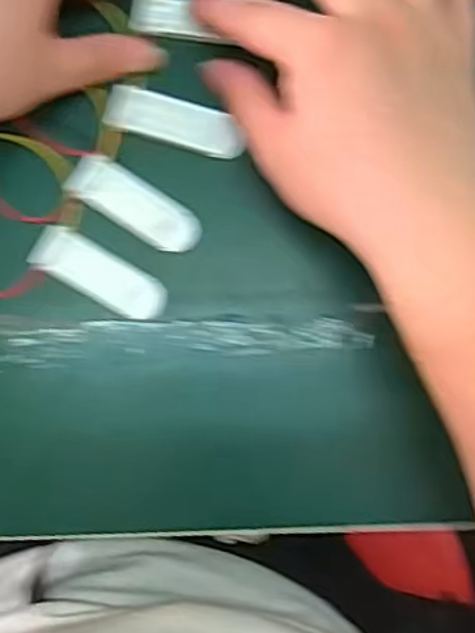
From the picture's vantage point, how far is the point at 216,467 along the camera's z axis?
13.52 inches

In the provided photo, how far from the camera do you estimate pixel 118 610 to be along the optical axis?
1.117 ft

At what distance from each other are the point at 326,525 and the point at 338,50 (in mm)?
204

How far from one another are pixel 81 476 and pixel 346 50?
0.214 m

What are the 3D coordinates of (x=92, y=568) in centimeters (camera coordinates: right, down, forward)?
(-7.7, 13.2, 38.7)

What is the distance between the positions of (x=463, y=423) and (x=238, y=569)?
16.6cm

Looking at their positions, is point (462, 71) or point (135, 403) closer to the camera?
point (462, 71)

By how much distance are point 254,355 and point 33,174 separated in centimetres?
13.4

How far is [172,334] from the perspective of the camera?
0.338m

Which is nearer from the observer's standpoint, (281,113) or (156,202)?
(281,113)

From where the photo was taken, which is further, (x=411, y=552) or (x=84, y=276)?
(x=411, y=552)

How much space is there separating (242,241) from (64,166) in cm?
9.0

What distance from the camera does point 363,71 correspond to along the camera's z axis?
0.283m

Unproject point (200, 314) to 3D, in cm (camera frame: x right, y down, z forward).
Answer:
(-1.7, -0.1, 34.0)

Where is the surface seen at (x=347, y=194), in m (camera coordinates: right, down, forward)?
(0.042, -0.047, 0.288)

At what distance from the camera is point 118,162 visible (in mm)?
336

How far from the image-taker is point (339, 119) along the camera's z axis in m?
0.285

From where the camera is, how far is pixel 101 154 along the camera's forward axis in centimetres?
33.6

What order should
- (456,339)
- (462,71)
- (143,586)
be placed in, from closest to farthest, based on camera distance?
(456,339) → (462,71) → (143,586)

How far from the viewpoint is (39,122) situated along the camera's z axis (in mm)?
337

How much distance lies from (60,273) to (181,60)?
11.4cm

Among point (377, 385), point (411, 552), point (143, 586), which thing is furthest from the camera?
point (411, 552)

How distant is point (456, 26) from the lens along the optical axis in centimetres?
30.8
